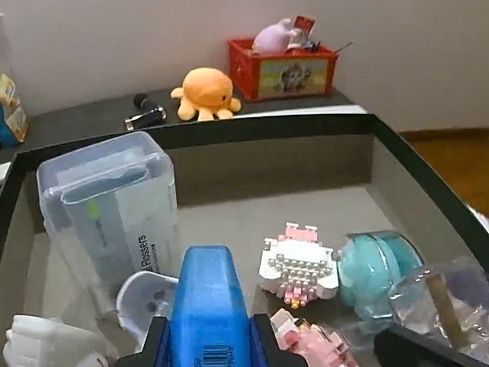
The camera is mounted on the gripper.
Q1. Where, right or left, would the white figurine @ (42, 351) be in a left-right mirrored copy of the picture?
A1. right

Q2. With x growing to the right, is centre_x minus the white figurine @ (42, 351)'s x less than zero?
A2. no

